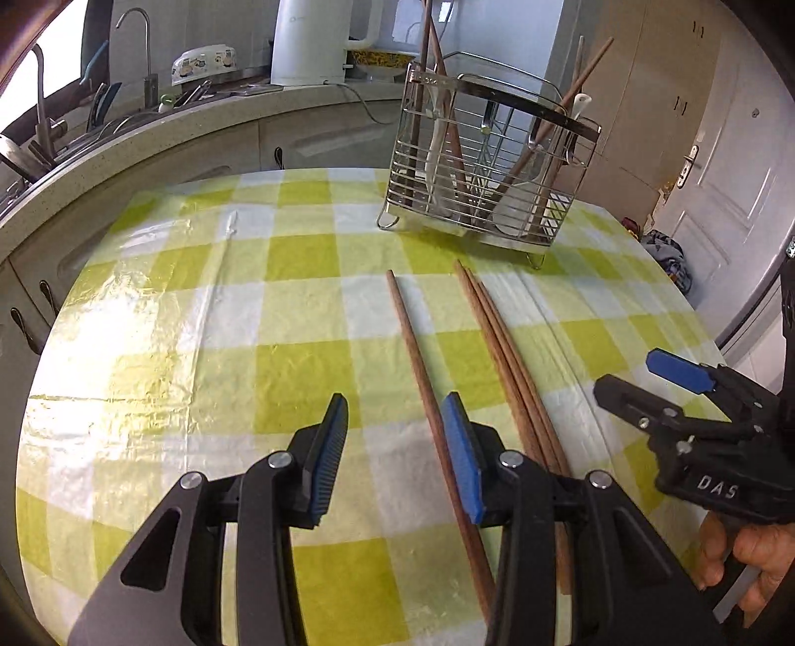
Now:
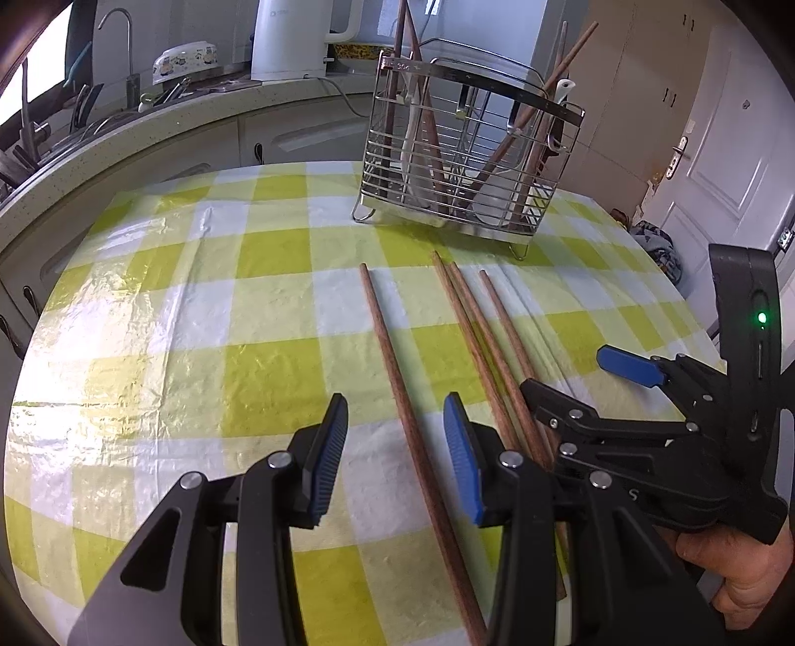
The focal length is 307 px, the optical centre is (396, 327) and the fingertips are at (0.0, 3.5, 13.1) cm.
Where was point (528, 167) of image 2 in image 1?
[547, 181]
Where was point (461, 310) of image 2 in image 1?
[483, 316]
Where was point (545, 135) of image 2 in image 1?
[564, 151]
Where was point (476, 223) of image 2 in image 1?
[496, 233]
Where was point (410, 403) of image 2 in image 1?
[437, 404]
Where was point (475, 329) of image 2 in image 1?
[497, 334]
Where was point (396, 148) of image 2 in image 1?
[420, 158]
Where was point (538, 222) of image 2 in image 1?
[555, 233]
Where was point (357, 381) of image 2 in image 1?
[387, 382]
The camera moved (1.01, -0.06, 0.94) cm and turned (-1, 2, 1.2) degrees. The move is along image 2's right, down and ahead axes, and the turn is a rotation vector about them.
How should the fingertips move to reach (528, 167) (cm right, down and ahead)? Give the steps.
Match in image 1: (547, 181)
Lens distortion: too large to triangulate
Depth by eye ~ 21.4 cm
Right of the camera ~ 11.1 cm
Down from the camera ~ -13.3 cm
Offset = (right, down, depth) - fingertips = (11.1, -13.3, 21.4) - (0.0, 3.5, 13.1) = (11.1, -16.8, 8.3) cm
Between the fingers? no
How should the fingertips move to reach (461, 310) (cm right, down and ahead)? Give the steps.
Match in image 1: (483, 316)
Lens distortion: too large to triangulate
Depth by eye ~ 20.7 cm
Right of the camera = (x - centre x) * depth / focal length = (461 - 396) * 20.7 / 307 = 4.4 cm
Down from the camera = (y - centre y) * depth / focal length = (310 - 327) * 20.7 / 307 = -1.1 cm
Offset = (right, down, depth) - fingertips = (4.4, -1.1, 20.7) - (0.0, 3.5, 13.1) = (4.4, -4.6, 7.6) cm
Between the fingers? no
